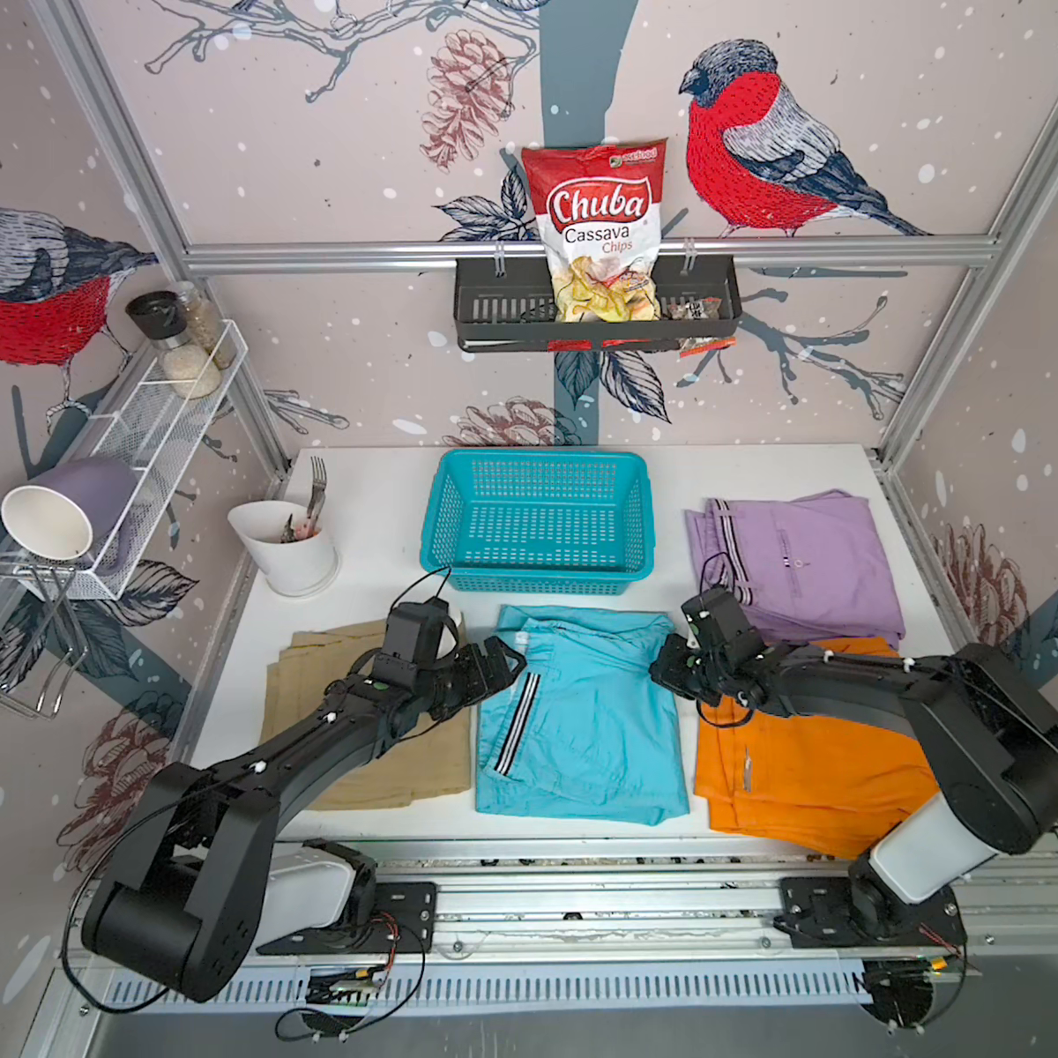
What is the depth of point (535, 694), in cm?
90.2
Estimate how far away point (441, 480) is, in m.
1.070
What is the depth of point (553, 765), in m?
0.843
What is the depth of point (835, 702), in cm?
60.1
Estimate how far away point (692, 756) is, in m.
0.869
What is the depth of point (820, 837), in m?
0.793
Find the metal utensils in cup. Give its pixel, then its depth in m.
(308, 526), 1.020 m
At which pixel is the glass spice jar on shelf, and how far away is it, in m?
(211, 335), 0.879 m
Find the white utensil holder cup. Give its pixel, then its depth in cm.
(260, 526), 101.7 cm
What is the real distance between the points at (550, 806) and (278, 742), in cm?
42.3
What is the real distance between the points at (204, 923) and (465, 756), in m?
0.464
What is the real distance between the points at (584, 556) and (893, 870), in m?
0.603
